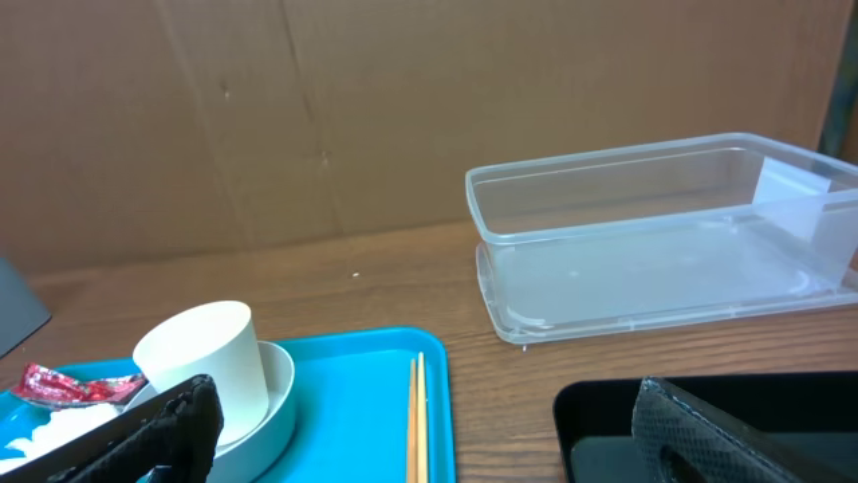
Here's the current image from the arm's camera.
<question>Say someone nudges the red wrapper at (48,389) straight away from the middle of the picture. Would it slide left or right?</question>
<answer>left</answer>
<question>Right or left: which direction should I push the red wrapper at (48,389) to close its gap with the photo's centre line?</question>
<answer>right</answer>
